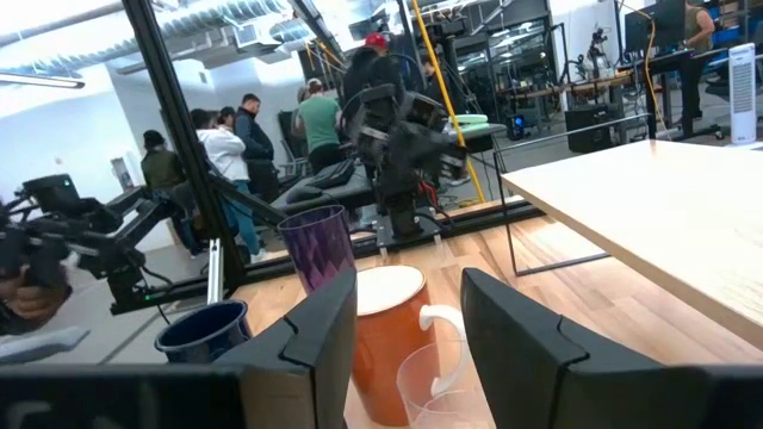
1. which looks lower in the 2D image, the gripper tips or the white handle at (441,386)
the white handle at (441,386)
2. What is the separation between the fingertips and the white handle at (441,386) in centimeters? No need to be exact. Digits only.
22
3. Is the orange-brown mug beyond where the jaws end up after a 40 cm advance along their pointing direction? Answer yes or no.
no
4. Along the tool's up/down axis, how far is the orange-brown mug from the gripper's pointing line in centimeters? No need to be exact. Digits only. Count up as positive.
-12
